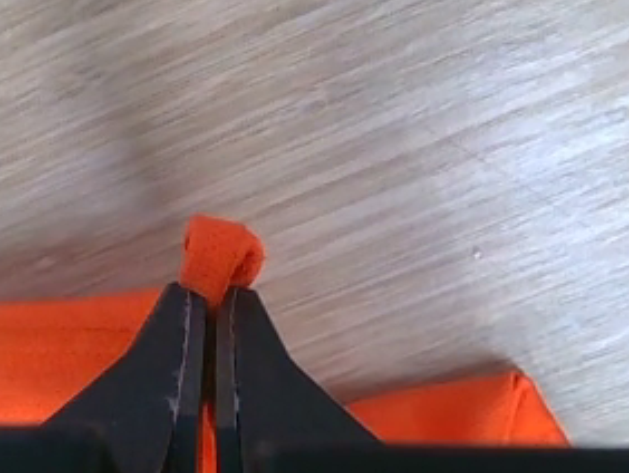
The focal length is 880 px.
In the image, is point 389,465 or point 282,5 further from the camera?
point 282,5

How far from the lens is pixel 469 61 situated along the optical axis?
203mm

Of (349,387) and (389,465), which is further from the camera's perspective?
(349,387)

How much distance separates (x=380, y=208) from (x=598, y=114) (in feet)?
0.178

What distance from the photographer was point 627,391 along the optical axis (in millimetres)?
222

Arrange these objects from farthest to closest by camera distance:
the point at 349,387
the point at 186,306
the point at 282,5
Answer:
the point at 349,387, the point at 282,5, the point at 186,306

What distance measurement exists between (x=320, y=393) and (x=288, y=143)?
11.5 cm

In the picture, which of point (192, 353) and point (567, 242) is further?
point (567, 242)

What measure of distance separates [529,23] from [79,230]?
0.380 ft

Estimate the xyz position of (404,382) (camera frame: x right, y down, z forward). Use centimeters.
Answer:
(2.2, 3.6, 22.0)

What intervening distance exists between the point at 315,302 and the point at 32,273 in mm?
70

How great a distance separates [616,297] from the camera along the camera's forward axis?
0.216 metres

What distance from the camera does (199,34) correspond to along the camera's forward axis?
0.653 feet

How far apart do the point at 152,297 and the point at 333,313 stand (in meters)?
0.044

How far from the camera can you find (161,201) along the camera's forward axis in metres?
0.208

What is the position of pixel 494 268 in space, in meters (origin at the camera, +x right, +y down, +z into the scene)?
(0.042, 0.008, 0.214)

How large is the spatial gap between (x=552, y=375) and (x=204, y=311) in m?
0.119

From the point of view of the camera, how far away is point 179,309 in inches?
5.06

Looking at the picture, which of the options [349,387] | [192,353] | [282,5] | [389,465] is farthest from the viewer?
[349,387]

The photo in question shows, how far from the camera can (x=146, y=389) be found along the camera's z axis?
0.096 m

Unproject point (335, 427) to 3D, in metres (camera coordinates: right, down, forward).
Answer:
(0.002, 0.019, 0.088)

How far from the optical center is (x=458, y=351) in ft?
0.716

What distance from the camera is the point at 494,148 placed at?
0.680 feet
